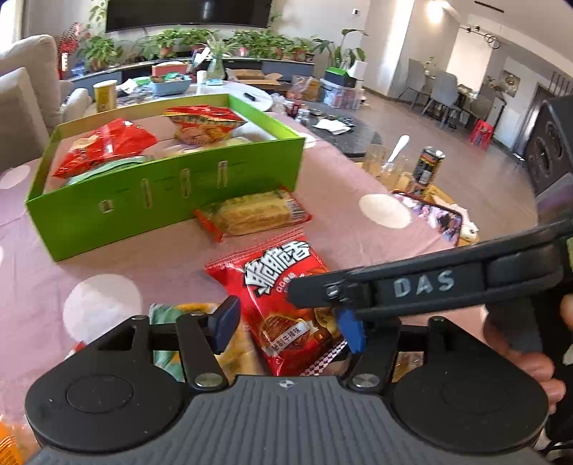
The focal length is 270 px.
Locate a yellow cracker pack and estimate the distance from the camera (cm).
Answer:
[256,215], 23.3 cm

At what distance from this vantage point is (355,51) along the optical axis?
2.672 meters

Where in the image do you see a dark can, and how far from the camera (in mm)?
(428,166), 497 mm

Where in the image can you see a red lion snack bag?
(283, 297)

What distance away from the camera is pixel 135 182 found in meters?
0.187

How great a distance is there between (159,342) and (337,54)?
131.03 inches

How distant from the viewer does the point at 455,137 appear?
3.327 metres

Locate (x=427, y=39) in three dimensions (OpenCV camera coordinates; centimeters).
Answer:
(240.2, -343.2, 312.4)

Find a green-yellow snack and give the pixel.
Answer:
[168,318]

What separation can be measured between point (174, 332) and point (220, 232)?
145 millimetres

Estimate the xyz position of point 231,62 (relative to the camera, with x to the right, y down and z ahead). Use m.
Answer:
(-0.508, -1.645, 2.043)

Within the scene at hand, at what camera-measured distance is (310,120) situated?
108.4cm

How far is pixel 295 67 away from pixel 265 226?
110.03 inches

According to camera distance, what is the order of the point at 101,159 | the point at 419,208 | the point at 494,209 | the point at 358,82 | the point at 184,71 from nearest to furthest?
the point at 101,159 → the point at 419,208 → the point at 184,71 → the point at 494,209 → the point at 358,82

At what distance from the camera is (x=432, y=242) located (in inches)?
11.28

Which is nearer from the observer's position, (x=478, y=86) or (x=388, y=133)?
(x=388, y=133)

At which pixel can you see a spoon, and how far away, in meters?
[398, 148], 0.497 meters

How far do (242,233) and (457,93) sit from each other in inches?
162.54

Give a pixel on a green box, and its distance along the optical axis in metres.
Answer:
(168, 206), 0.221 metres

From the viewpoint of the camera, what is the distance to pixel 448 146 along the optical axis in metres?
2.830

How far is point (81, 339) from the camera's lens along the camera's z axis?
14.0 centimetres

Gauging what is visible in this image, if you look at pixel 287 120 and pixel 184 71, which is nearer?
pixel 287 120

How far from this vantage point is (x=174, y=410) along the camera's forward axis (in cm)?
4.7
